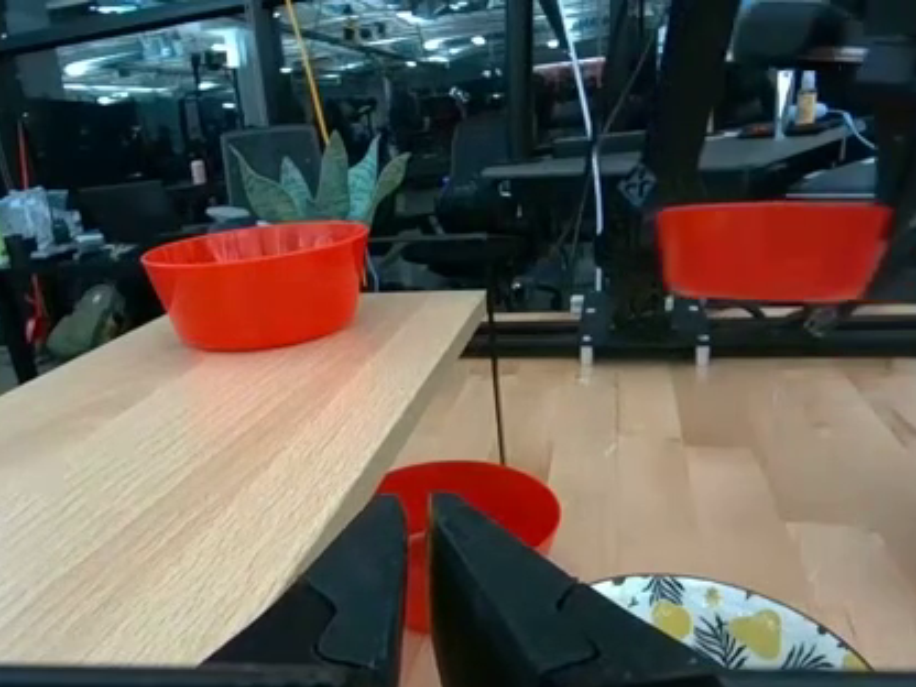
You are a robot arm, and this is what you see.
Give the lateral move that would center the gripper on the patterned bowl at pixel (x=745, y=628). Measure in metres. -> 0.149 m to the right
In the gripper's own coordinates, how far up or down is the patterned bowl at pixel (x=745, y=628) from its approach axis? Measure in metres. -> 0.129 m down
